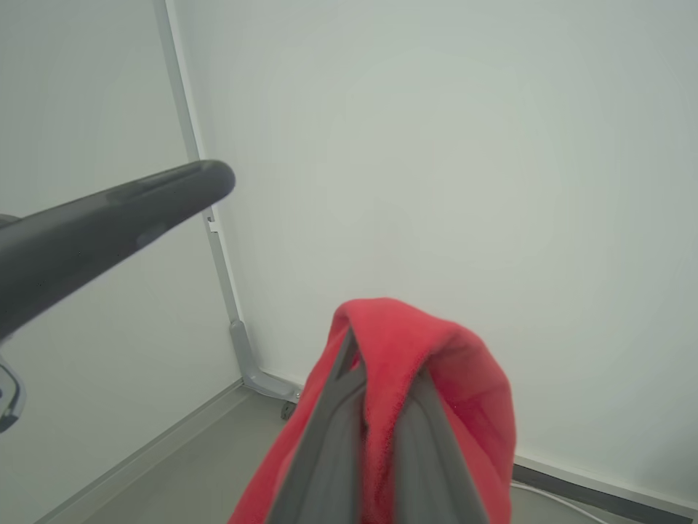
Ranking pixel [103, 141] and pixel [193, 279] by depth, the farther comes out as pixel [193, 279].
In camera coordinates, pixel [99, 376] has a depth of 28.4 inches.
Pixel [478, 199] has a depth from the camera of 22.0 inches.
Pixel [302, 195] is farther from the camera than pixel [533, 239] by 9.0 inches.
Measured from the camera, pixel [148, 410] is 31.7 inches away.
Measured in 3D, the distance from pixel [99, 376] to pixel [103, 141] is 17.8 inches.
